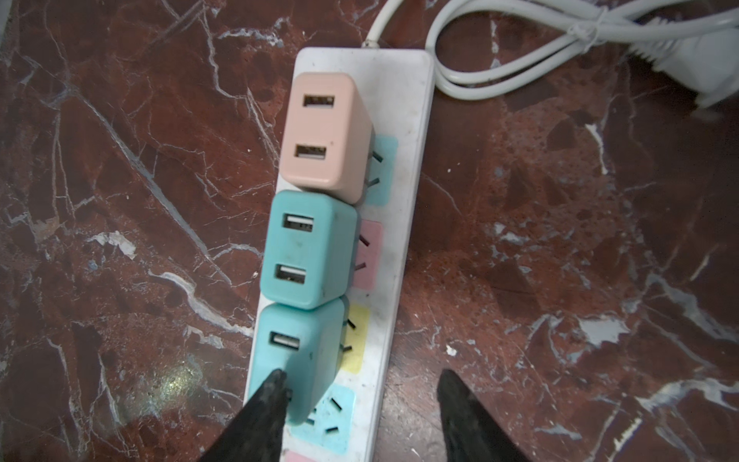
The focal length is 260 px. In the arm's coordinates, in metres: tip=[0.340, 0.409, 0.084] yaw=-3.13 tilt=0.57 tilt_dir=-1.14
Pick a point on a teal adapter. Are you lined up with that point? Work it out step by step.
Teal adapter: pixel (308, 247)
Going straight down, the gripper lands at: (377, 339)
Gap right in the image ≈ -0.016 m
Gap up in the image ≈ 0.045 m
Image right, in the arm's axes = (cos(yaw), sin(yaw)) = (cos(-3.13), sin(-3.13)) = (-1.000, -0.012)
Image up, in the arm's axes = (-sin(yaw), cos(yaw)) = (0.012, -1.000)
Move = gap right * image right + gap up * image up = -0.016 * (-1.000, -0.012) + 0.045 * (0.012, -1.000) = (0.017, -0.045) m
New position = tip + move = (0.340, 0.409) + (0.017, -0.045) = (0.357, 0.364) m
Length of the move = sqrt(0.017^2 + (-0.045)^2) = 0.048 m
Lined up (within 0.02 m)? 0.048 >= 0.02, so no
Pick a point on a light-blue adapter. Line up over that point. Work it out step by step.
Light-blue adapter: pixel (304, 351)
Going straight down, the gripper lands at: (377, 339)
Gap right in the image ≈ -0.019 m
Gap up in the image ≈ 0.009 m, ignoring height (the point only appears below the landing spot because of the viewpoint)
Image right, in the arm's axes = (cos(yaw), sin(yaw)) = (cos(-3.13), sin(-3.13)) = (-1.000, -0.012)
Image up, in the arm's axes = (-sin(yaw), cos(yaw)) = (0.012, -1.000)
Move = gap right * image right + gap up * image up = -0.019 * (-1.000, -0.012) + 0.009 * (0.012, -1.000) = (0.019, -0.009) m
New position = tip + move = (0.340, 0.409) + (0.019, -0.009) = (0.359, 0.400) m
Length of the move = sqrt(0.019^2 + (-0.009)^2) = 0.021 m
Already lined up (within 0.02 m)? 0.021 >= 0.02, so no
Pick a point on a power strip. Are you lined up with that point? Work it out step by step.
Power strip: pixel (403, 200)
Going straight down, the gripper lands at: (377, 339)
Gap right in the image ≈ 0.015 m
Gap up in the image ≈ 0.068 m
Image right, in the arm's axes = (cos(yaw), sin(yaw)) = (cos(-3.13), sin(-3.13)) = (-1.000, -0.012)
Image up, in the arm's axes = (-sin(yaw), cos(yaw)) = (0.012, -1.000)
Move = gap right * image right + gap up * image up = 0.015 * (-1.000, -0.012) + 0.068 * (0.012, -1.000) = (-0.014, -0.068) m
New position = tip + move = (0.340, 0.409) + (-0.014, -0.068) = (0.326, 0.341) m
Length of the move = sqrt((-0.014)^2 + (-0.068)^2) = 0.069 m
Lined up (within 0.02 m)? 0.069 >= 0.02, so no
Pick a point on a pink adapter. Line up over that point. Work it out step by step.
Pink adapter: pixel (323, 132)
Going straight down, the gripper lands at: (377, 339)
Gap right in the image ≈ -0.010 m
Gap up in the image ≈ 0.085 m
Image right, in the arm's axes = (cos(yaw), sin(yaw)) = (cos(-3.13), sin(-3.13)) = (-1.000, -0.012)
Image up, in the arm's axes = (-sin(yaw), cos(yaw)) = (0.012, -1.000)
Move = gap right * image right + gap up * image up = -0.010 * (-1.000, -0.012) + 0.085 * (0.012, -1.000) = (0.011, -0.085) m
New position = tip + move = (0.340, 0.409) + (0.011, -0.085) = (0.351, 0.324) m
Length of the move = sqrt(0.011^2 + (-0.085)^2) = 0.086 m
Already lined up (within 0.02 m)? 0.086 >= 0.02, so no
